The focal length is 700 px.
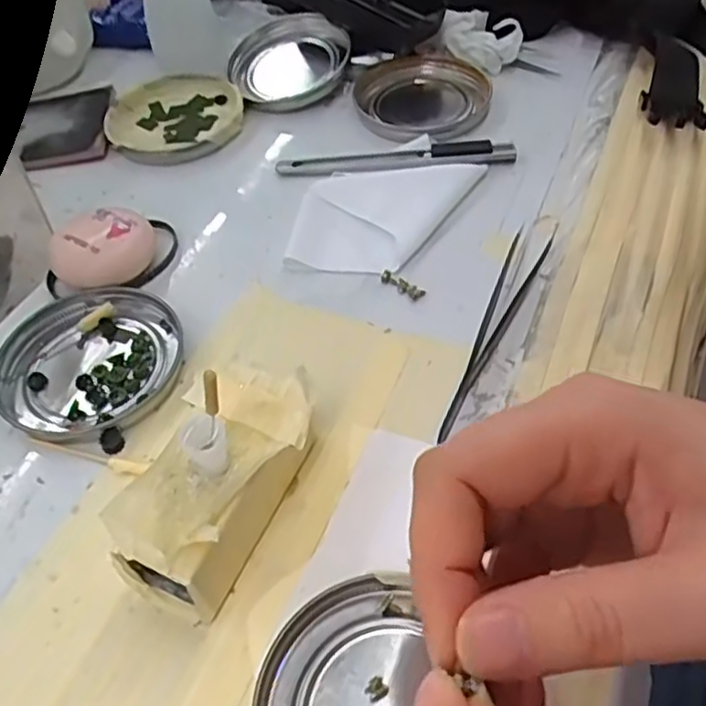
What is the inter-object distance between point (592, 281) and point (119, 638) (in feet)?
0.77

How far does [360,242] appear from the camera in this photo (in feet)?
1.11

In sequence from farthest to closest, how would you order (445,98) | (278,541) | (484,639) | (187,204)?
(445,98)
(187,204)
(278,541)
(484,639)

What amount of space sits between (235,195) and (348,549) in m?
0.21

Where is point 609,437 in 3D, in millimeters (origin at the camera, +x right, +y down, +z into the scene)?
(58, 19, 158)

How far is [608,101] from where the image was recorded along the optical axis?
0.40 meters

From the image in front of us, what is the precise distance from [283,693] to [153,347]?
6.19 inches

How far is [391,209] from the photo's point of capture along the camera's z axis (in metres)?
0.35

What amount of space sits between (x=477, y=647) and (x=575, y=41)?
0.41 metres

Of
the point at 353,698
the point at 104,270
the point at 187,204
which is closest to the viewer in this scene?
the point at 353,698

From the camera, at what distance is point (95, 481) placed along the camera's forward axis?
0.27 metres

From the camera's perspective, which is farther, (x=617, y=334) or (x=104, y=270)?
(x=104, y=270)

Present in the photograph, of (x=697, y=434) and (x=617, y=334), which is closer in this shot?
(x=697, y=434)

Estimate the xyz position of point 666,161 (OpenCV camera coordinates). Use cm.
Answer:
(15.7, -9.6, 35.2)

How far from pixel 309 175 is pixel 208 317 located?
0.11 meters

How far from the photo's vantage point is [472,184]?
14.24 inches

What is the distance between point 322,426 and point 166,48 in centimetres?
30.5

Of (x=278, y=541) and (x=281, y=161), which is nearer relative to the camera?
(x=278, y=541)

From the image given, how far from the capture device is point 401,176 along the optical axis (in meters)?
0.36

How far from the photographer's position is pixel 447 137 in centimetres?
39.1

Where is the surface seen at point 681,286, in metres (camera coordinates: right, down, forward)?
(0.144, -0.029, 0.308)

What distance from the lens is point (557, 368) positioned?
28.3cm

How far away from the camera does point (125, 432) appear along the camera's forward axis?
0.28m
